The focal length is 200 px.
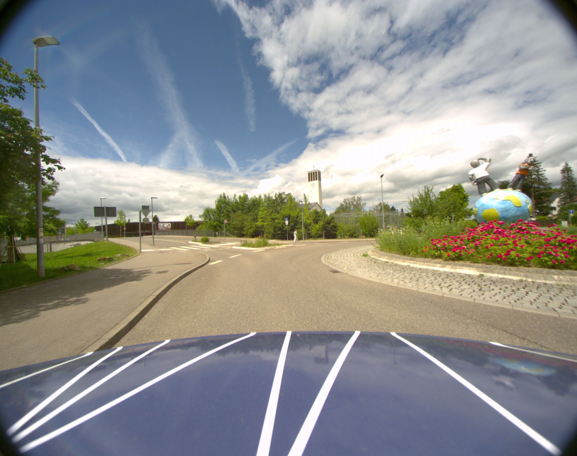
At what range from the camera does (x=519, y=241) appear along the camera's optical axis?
261 inches

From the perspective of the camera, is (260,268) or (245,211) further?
(245,211)

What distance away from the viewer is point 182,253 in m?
16.5

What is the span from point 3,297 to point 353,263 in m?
11.1

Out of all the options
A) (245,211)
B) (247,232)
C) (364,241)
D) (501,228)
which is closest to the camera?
(501,228)

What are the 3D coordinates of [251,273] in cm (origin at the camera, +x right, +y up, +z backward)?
(-152, -173, -818)

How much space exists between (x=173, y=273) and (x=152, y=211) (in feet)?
53.4

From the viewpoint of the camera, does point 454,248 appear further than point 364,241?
No

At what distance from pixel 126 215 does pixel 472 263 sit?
77.4m

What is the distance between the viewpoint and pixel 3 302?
4.97 meters

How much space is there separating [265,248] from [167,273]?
9.85m

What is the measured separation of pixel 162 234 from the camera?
48.7m

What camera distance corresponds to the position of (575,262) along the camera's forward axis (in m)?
5.55

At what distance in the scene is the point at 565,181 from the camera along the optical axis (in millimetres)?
64748

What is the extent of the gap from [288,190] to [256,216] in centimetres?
1203

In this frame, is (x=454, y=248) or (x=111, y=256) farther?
(x=111, y=256)

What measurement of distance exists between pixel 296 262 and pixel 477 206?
9.12 metres

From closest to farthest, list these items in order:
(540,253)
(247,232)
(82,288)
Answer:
(540,253) → (82,288) → (247,232)

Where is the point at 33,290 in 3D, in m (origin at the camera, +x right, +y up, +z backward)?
(-7.55, -1.78, -5.98)

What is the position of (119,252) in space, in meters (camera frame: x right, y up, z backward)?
(-13.38, -1.73, -15.96)

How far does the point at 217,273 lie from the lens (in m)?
8.30

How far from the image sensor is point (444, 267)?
6771mm

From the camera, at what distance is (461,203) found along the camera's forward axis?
31.5 meters
